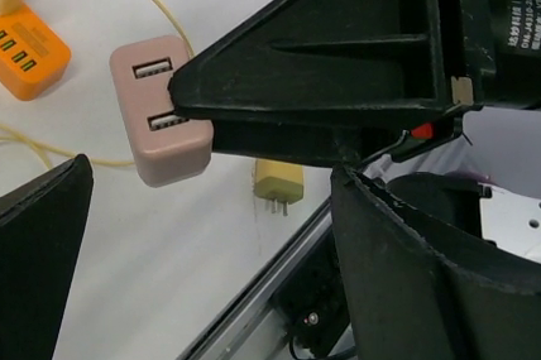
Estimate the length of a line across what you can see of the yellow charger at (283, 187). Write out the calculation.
True span ~ 4.6 cm
Opposite edges: (254, 187), (303, 187)
Span in the image = 303 - 254 = 49 px
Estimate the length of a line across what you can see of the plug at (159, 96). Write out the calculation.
True span ~ 4.7 cm
Opposite edges: (144, 41), (183, 179)
Span in the image = sqrt((183 - 144)**2 + (179 - 41)**2) = 143 px
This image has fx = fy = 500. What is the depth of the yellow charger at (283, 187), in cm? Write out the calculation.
Depth = focal length * true span / span in the image = 500 * 4.6 / 49 = 46.9 cm
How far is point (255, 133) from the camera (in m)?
0.200
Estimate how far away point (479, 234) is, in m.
0.355
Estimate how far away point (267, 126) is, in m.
0.201
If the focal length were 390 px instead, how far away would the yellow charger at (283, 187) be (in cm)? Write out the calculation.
Depth = focal length * true span / span in the image = 390 * 4.6 / 49 = 36.6 cm
